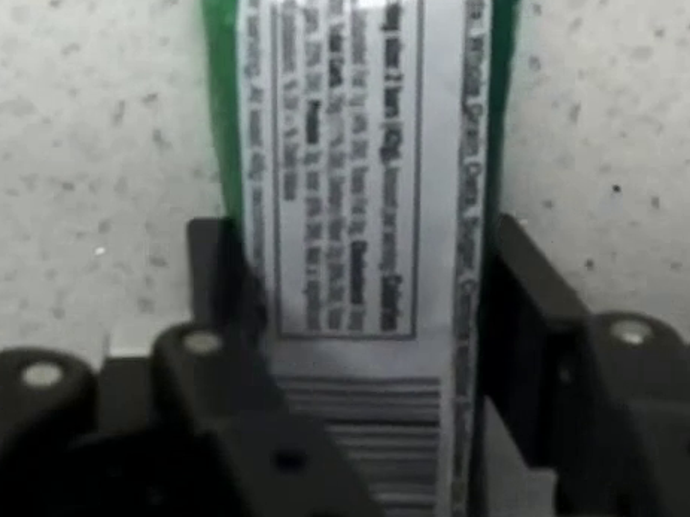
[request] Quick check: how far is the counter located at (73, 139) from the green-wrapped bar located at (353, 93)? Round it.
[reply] 2 inches
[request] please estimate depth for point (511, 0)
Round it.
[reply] 6 inches
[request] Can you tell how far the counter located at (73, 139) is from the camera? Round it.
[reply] 7 inches
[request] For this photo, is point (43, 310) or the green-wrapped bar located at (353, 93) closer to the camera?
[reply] the green-wrapped bar located at (353, 93)
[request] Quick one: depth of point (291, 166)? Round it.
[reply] 6 inches
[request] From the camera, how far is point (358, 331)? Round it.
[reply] 6 inches
